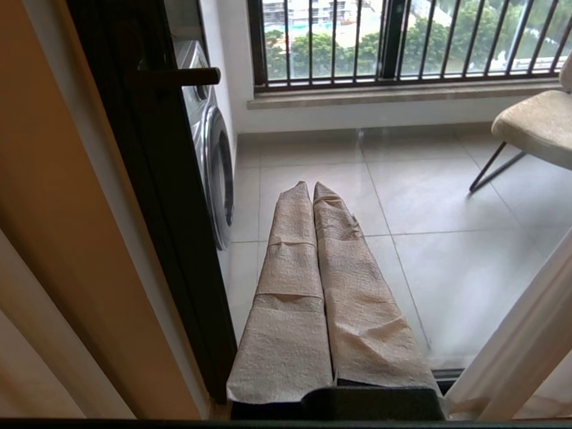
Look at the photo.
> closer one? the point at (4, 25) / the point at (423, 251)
The point at (4, 25)
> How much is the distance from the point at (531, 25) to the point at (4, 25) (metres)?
2.31 m
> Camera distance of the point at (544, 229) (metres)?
1.65 m
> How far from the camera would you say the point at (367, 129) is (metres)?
2.19 m
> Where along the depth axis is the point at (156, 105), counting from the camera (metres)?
0.55 m
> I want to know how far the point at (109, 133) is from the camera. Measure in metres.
0.57 m
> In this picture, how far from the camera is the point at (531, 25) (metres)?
1.97 m
